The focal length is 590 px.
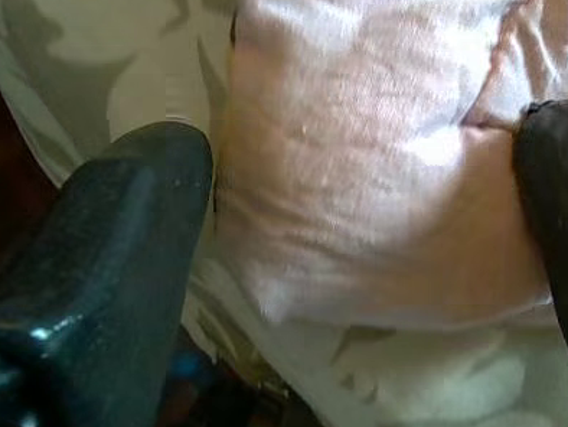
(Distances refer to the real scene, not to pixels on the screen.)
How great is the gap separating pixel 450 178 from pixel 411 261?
0.60 inches

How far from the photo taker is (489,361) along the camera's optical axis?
0.113m

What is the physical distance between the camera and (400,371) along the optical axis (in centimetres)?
12.1

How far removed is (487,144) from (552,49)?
1.9cm

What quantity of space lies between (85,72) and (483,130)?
0.091 metres

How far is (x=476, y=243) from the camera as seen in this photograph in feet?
0.309

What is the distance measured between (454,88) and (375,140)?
1.5 centimetres

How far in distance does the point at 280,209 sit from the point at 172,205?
0.059 ft

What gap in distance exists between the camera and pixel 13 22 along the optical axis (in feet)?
0.467

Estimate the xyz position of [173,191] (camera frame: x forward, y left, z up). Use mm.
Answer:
(84, 16, 3)

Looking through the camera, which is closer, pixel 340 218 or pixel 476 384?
pixel 340 218

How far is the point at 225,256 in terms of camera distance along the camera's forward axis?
102mm

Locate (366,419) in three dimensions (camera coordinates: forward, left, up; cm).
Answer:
(13.5, -1.9, -4.8)

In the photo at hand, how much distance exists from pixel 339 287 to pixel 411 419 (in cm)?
5.0

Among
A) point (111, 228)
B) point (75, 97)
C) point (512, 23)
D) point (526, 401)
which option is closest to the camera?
point (111, 228)

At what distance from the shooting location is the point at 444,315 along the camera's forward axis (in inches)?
3.88

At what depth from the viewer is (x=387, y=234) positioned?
0.300 feet

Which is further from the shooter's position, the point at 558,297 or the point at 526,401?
the point at 526,401

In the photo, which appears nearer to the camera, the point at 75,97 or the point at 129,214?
the point at 129,214

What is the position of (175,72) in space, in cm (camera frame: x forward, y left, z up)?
(12.1, 2.3, 2.9)

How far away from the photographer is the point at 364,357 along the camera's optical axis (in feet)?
0.405

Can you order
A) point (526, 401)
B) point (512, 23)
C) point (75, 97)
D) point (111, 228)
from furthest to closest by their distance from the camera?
point (75, 97) → point (526, 401) → point (512, 23) → point (111, 228)

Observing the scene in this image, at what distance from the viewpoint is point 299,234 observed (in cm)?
9.3
